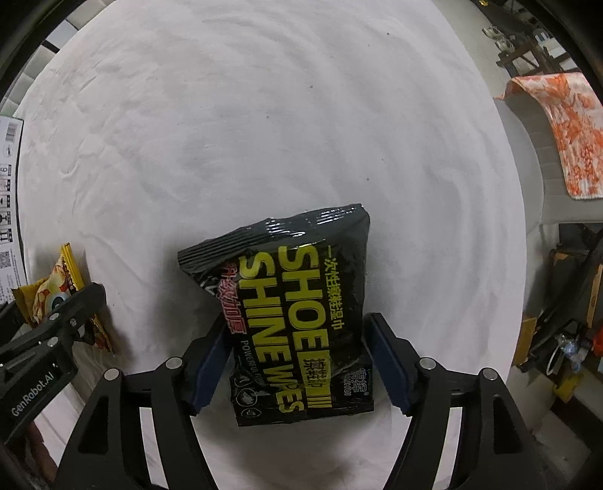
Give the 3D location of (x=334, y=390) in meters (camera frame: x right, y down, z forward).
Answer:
(0.017, 0.068, 0.099)

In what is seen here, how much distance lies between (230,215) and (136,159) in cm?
6.5

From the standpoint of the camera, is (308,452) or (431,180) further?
(308,452)

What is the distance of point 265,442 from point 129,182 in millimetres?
182

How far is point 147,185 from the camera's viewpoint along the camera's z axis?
0.305 ft

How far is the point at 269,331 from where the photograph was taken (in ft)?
0.288

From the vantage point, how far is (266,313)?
0.085m

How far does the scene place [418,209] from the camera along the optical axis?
0.320 ft

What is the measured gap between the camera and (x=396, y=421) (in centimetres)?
11.7

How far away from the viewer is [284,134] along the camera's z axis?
91mm

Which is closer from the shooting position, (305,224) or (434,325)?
(305,224)

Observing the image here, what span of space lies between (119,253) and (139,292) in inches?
0.97

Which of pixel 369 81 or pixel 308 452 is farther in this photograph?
pixel 308 452

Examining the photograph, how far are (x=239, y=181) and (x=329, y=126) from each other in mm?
47

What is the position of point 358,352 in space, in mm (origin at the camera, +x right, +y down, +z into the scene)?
(26, 45, 97)

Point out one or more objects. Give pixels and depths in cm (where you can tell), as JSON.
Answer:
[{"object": "black shoe wipes pack", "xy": [302, 313], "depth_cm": 8.6}, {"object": "orange-and-white patterned cloth", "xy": [565, 136]}]

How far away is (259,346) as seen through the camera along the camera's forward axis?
0.295ft

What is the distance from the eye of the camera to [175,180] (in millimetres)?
93
